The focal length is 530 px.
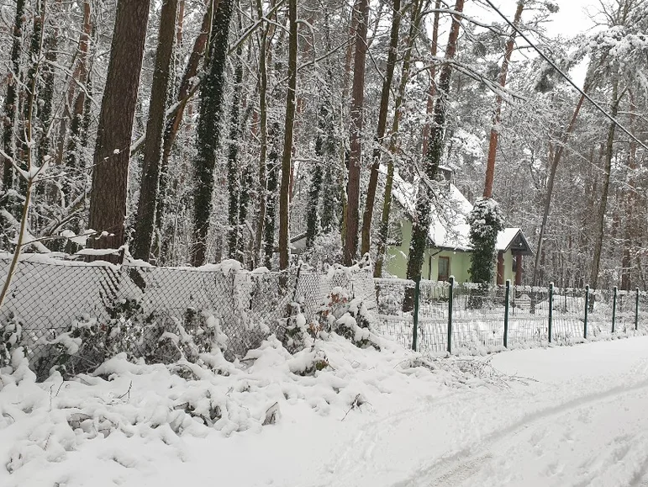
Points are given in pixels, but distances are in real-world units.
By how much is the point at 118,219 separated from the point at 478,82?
961 cm

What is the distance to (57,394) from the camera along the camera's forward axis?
4499mm

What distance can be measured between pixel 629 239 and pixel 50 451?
119 ft

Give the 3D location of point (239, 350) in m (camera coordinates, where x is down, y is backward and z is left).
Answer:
(1.33, -6.65, 1.04)

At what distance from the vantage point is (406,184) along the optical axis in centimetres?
1742

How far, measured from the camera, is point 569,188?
4129 cm

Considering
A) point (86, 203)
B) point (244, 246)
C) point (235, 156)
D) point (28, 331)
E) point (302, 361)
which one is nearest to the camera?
point (28, 331)

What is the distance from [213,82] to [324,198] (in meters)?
7.27

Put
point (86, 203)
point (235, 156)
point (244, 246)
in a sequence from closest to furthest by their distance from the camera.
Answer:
point (86, 203) → point (235, 156) → point (244, 246)

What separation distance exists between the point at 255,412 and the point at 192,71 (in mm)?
7240

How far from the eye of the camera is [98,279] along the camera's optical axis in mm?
5422

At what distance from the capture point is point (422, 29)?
13115mm

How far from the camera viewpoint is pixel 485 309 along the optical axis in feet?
35.8

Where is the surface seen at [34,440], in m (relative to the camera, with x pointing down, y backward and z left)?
(1.40, -3.84, 2.06)

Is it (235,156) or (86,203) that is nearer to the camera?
(86,203)

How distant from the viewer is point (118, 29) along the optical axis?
6.70 metres

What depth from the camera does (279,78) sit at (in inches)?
609

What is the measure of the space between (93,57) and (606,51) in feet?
61.9

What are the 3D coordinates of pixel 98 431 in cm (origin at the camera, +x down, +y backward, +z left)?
(147, -421, 176)

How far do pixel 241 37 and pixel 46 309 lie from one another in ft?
24.6

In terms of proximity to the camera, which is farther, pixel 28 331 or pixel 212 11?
pixel 212 11

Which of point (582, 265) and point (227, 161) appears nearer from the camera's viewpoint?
point (227, 161)

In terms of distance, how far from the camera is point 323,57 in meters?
11.9
